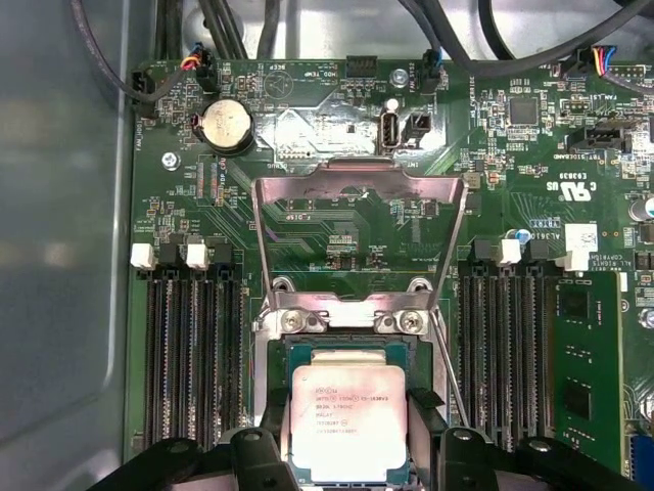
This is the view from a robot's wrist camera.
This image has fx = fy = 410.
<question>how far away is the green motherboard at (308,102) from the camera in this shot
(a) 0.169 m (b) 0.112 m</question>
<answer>a</answer>
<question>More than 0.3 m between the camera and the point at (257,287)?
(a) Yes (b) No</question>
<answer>b</answer>
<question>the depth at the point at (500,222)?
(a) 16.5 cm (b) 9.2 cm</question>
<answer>a</answer>
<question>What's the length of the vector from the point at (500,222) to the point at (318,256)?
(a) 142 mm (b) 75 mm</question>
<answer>b</answer>
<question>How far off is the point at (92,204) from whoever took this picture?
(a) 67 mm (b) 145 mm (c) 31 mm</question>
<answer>b</answer>
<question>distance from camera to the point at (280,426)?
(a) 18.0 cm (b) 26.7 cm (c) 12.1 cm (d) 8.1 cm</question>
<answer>c</answer>
